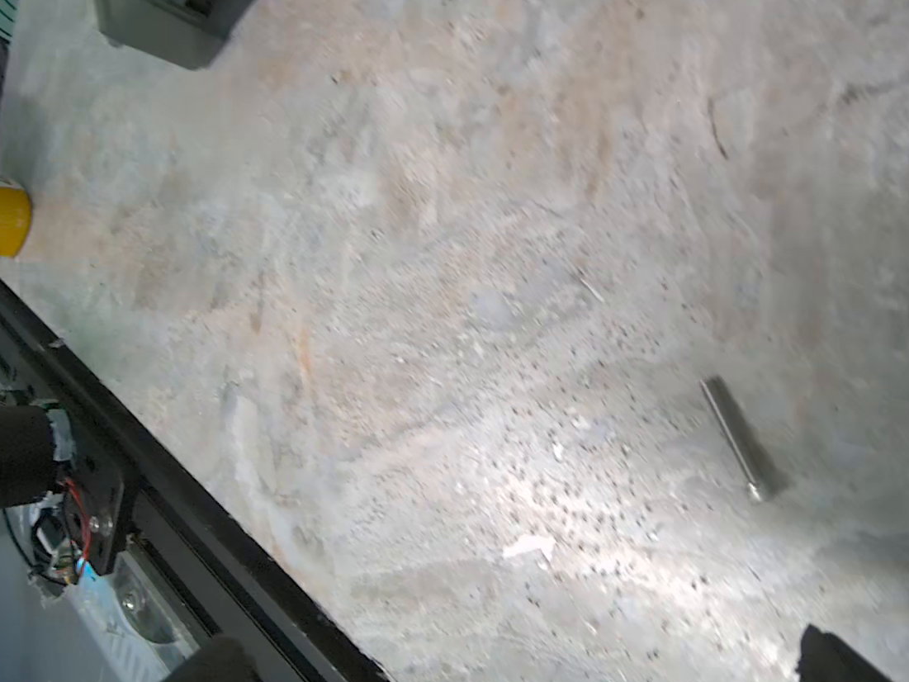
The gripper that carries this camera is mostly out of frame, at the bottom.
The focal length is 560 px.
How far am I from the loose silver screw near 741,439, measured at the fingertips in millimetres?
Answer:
~101 millimeters.
